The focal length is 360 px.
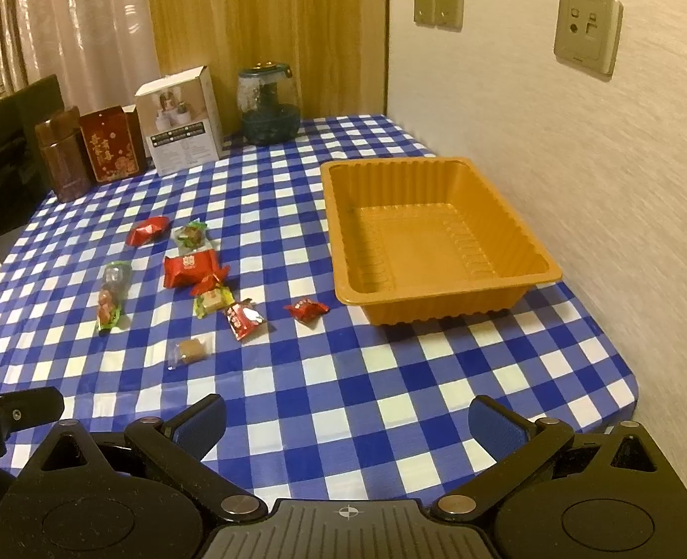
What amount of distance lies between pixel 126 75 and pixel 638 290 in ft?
5.989

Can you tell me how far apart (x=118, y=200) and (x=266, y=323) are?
474 mm

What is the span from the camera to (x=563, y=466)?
0.069m

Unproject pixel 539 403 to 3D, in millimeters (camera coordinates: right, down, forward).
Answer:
(172, 106, 277)

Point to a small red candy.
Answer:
(306, 309)

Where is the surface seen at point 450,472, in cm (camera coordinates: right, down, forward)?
(8.0, 14.3, 24.2)

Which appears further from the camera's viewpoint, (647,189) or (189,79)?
(189,79)

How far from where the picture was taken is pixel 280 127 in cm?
69.3

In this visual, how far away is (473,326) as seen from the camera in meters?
0.349

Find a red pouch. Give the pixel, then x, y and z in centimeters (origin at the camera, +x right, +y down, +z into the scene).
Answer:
[186, 270], at (-18.1, -1.3, 40.1)

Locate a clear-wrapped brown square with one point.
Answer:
[188, 350]

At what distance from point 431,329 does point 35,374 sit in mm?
455

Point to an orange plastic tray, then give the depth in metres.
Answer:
[343, 273], 0.317 metres

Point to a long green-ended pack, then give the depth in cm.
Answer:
[110, 297], 37.9 cm

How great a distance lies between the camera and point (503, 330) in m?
0.342

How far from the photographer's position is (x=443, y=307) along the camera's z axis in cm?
32.9

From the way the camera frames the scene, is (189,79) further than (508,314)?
Yes

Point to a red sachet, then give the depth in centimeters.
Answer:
(245,318), 35.3 centimeters

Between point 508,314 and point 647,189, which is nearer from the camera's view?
point 647,189

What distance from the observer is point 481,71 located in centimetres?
45.7

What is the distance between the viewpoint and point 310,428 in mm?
277

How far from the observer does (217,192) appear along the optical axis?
586mm

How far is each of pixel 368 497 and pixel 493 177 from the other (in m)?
0.456
